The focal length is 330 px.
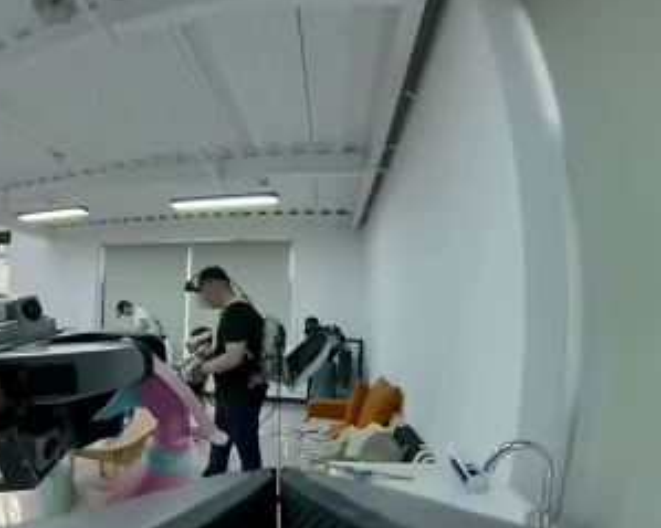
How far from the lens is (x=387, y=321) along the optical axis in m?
2.82

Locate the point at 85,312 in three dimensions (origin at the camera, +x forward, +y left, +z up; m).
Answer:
(4.132, 3.636, -0.663)

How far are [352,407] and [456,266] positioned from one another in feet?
4.66

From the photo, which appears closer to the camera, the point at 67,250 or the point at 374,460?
the point at 374,460

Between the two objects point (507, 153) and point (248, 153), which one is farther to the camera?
point (248, 153)

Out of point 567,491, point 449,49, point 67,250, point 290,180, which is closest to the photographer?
point 567,491

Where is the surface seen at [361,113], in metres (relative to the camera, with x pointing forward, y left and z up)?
(2.472, -0.249, 1.139)

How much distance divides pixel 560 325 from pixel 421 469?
24.11 inches

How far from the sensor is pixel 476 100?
3.822 ft

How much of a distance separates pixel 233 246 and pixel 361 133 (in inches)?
95.55

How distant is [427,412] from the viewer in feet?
5.25

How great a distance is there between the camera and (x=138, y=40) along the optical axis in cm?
154.1

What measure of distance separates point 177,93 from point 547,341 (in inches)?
97.79

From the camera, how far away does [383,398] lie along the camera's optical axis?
2126 millimetres

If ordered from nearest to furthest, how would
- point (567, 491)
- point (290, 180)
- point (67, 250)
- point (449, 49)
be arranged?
point (567, 491), point (449, 49), point (290, 180), point (67, 250)

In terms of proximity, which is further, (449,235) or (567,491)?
(449,235)

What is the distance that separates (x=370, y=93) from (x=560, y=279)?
72.73 inches

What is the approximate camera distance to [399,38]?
152.6 centimetres

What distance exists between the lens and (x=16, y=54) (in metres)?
1.21

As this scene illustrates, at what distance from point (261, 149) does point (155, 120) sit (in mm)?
973

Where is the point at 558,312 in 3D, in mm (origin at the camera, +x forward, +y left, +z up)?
(869, -650, -123)

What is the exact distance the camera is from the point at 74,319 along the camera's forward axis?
161.97 inches

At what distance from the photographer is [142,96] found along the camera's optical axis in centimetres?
203.4
